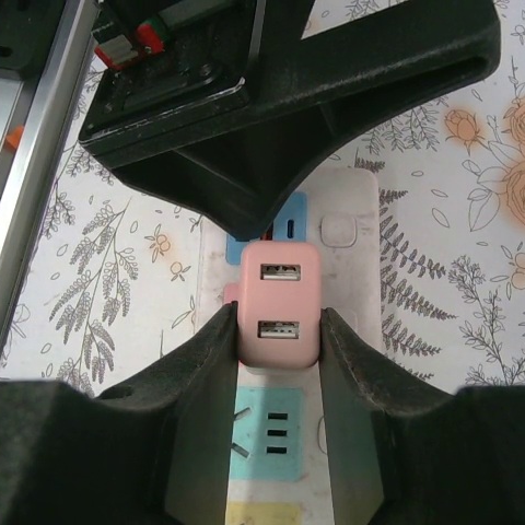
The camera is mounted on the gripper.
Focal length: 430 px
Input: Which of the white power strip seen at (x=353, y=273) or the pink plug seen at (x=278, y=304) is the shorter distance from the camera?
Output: The pink plug.
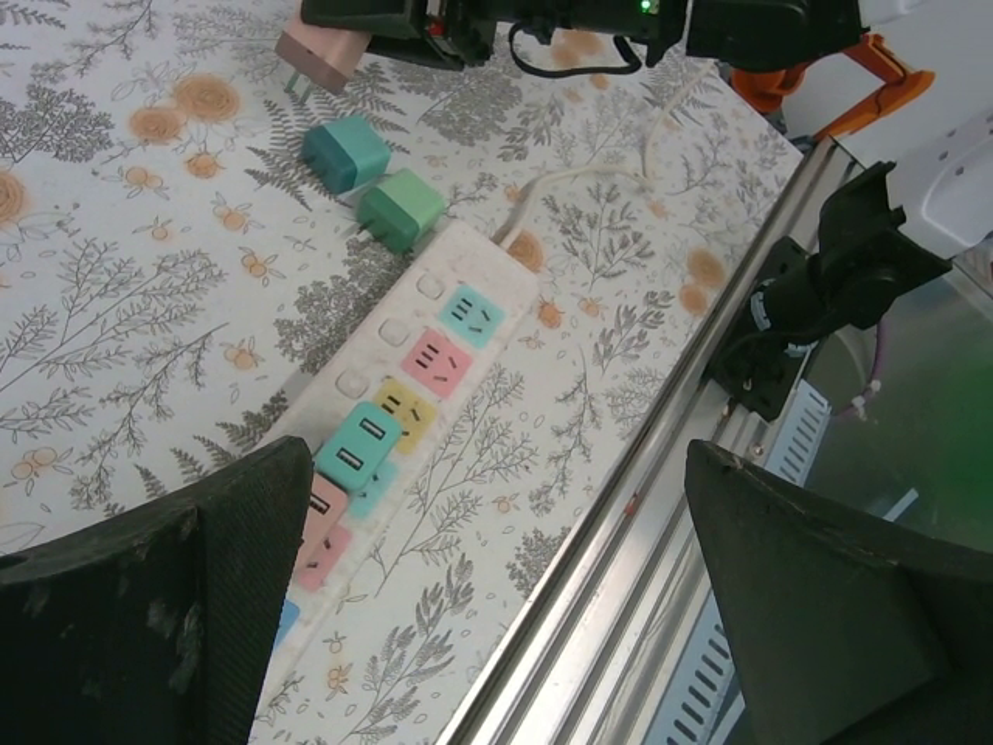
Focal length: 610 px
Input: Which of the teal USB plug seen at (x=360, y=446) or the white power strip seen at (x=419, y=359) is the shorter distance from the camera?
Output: The teal USB plug.
